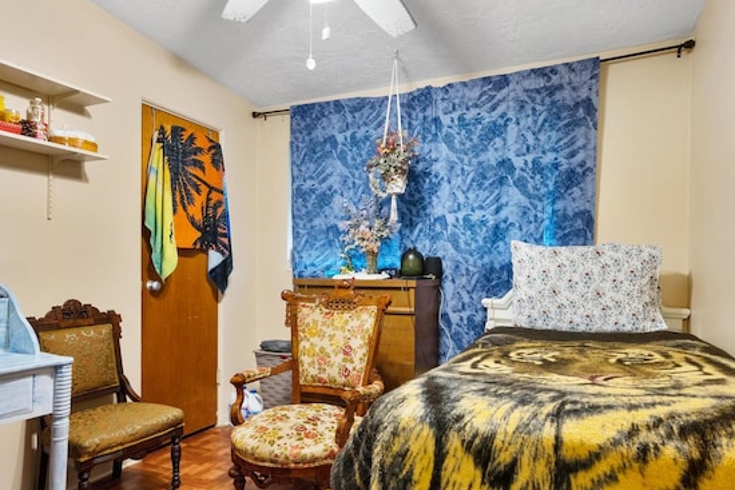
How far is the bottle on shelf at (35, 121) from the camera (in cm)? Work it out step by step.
Edges: (35, 97), (39, 139)
Physical span ≈ 19.8 cm
Span in the image = √((39 - 35)² + (139 - 97)²) = 42 px
Focal length ≈ 460 px
Depth = focal length · physical span / span in the image = 460 · 19.8 / 42 = 216.9 cm
